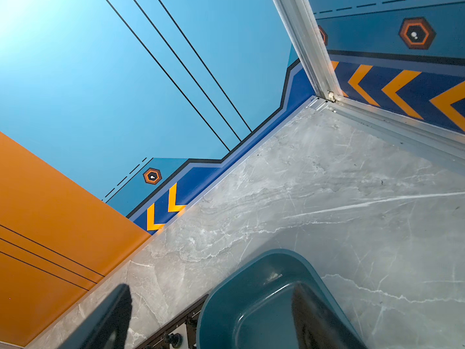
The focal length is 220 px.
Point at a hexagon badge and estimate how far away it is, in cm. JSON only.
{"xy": [416, 33], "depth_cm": 28.6}
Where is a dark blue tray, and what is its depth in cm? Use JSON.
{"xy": [247, 339], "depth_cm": 29.1}
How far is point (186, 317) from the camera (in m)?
0.352
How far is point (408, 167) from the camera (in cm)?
29.5
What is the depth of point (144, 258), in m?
0.563
